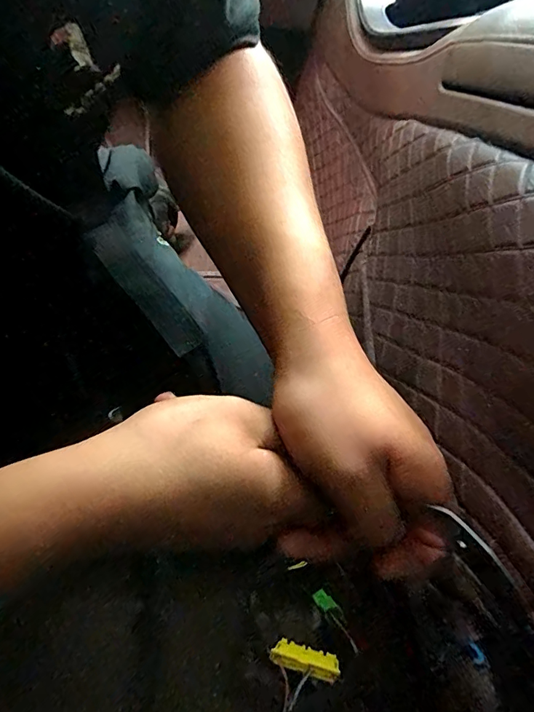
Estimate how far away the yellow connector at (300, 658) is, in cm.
33.1
